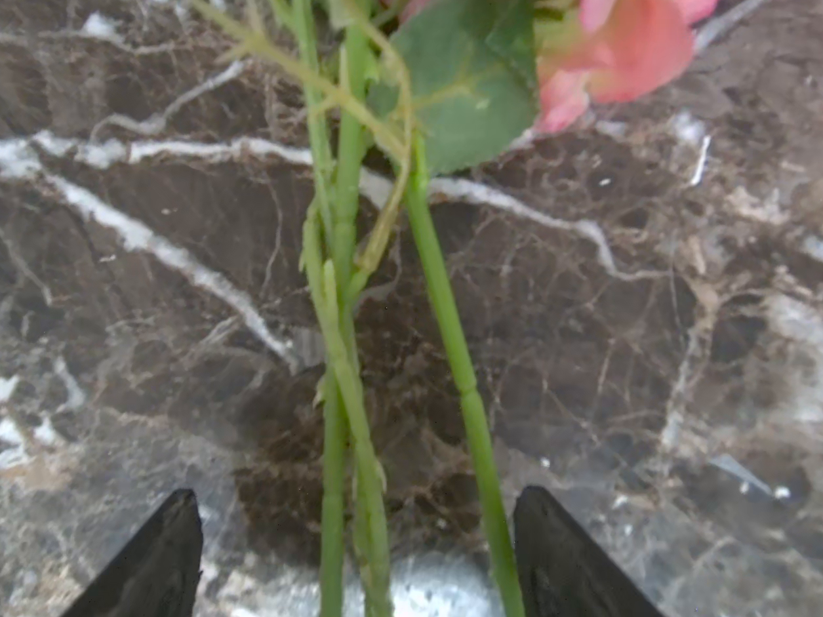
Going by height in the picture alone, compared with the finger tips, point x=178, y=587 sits lower.
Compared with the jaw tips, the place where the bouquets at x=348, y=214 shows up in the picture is higher.
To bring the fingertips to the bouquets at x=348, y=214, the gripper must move 0.2 cm to the left, 5.1 cm up and 3.6 cm forward.
